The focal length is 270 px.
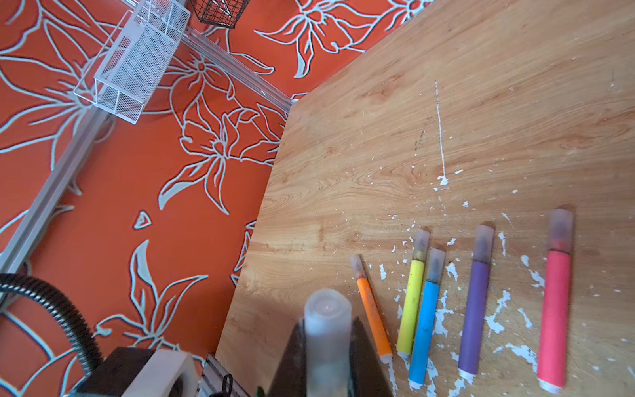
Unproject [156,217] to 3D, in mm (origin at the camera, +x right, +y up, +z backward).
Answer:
(-392, -42, -674)

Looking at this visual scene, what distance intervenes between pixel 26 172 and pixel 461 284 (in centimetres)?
78.9

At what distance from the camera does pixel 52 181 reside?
0.553m

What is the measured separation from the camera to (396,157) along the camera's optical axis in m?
0.417

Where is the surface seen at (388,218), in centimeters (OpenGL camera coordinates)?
(10.5, -2.6, -39.1)

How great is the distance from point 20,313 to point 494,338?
2.533 feet

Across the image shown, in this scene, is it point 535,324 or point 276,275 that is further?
point 276,275

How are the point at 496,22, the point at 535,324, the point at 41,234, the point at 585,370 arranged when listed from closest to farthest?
the point at 585,370, the point at 535,324, the point at 496,22, the point at 41,234

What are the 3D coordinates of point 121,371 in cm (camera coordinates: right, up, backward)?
(-10.2, -8.4, -14.9)

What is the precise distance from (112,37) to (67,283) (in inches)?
21.21

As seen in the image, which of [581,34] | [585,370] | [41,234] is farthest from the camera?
[41,234]

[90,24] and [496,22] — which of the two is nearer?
[496,22]

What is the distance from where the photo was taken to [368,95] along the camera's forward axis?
1.786 feet

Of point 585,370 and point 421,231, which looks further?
point 421,231

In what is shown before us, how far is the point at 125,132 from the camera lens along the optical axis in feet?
2.143

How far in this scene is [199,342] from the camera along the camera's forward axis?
700 mm

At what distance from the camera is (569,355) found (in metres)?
0.202

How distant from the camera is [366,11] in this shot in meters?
0.568

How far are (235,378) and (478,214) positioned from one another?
545 mm

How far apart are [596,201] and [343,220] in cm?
32.1

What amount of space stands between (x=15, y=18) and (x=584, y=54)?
0.975 m

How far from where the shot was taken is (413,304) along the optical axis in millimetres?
305

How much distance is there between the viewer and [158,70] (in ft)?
1.908
